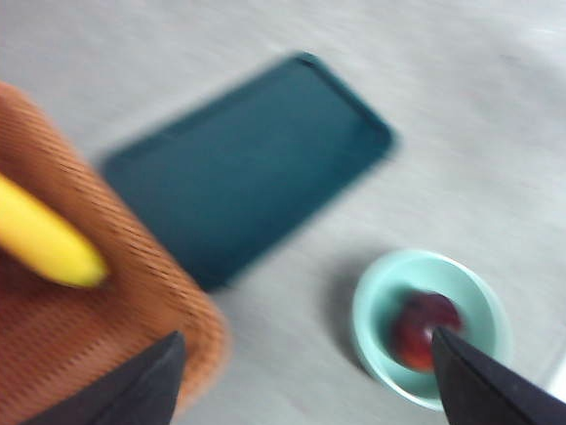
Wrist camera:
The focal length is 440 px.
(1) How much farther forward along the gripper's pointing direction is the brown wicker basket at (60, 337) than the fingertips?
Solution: 16.8 cm
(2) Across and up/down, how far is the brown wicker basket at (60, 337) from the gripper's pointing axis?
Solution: Left 17.9 cm, down 10.9 cm
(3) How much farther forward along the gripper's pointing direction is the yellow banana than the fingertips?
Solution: 18.2 cm
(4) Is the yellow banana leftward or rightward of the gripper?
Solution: Left
